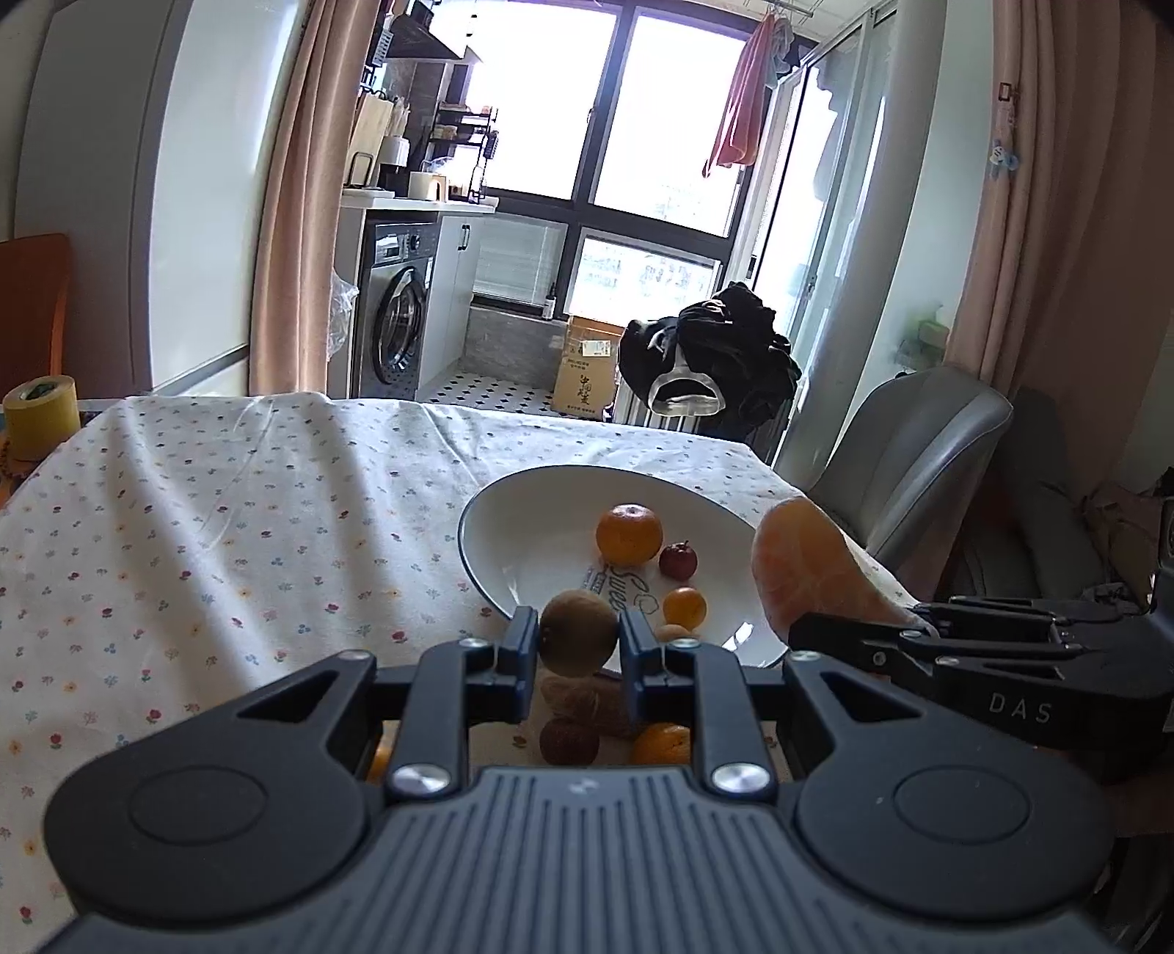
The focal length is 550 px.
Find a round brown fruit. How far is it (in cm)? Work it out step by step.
Position in the image: (577, 627)
Opposite edges: (578, 590), (578, 676)
Span in pixels = 676 - 590 = 86 px
Real span: about 2.5 cm
Distance = focal length * real span / span in pixels = 550 * 2.5 / 86 = 16.0 cm
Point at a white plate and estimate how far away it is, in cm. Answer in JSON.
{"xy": [527, 531], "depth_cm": 34.9}
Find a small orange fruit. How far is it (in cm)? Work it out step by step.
Position in the image: (629, 534)
Opposite edges: (596, 534), (662, 534)
Span in pixels = 662 - 596 = 66 px
Real span: about 4.3 cm
Distance = focal length * real span / span in pixels = 550 * 4.3 / 66 = 35.8 cm
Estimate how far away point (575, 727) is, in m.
0.221
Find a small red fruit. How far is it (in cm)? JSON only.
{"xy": [679, 558], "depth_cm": 35.3}
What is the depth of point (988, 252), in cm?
90.3
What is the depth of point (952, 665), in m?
0.128
